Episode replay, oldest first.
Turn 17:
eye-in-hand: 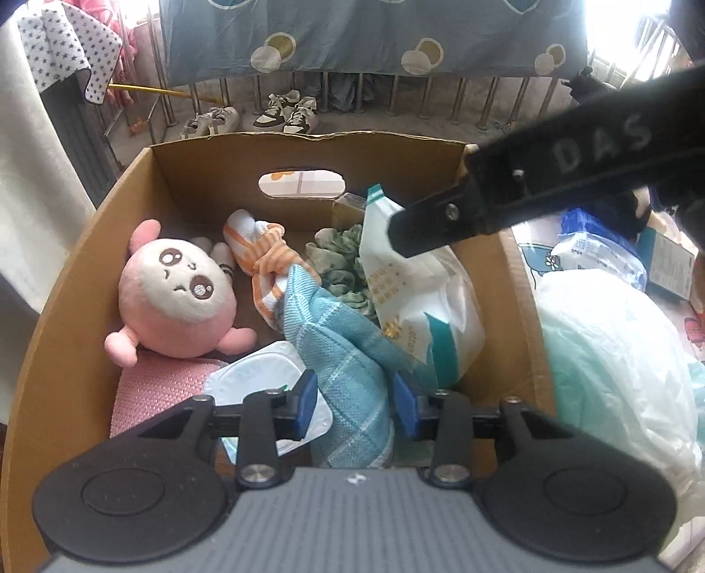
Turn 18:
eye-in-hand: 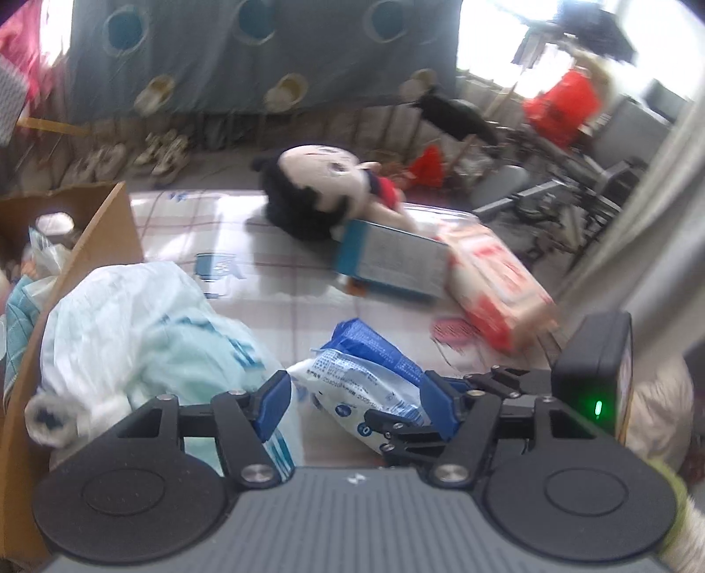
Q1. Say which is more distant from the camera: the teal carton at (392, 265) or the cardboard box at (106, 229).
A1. the teal carton

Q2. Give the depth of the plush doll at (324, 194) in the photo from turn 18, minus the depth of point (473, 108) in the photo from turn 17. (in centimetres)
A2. -93.5 cm

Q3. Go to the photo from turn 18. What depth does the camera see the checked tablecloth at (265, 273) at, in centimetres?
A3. 38.5 cm

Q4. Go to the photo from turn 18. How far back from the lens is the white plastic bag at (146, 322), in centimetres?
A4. 17.7 cm

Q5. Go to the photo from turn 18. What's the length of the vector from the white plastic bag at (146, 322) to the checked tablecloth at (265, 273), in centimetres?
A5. 21.5 cm

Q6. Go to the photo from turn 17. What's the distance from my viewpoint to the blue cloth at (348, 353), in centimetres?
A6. 18.5 cm

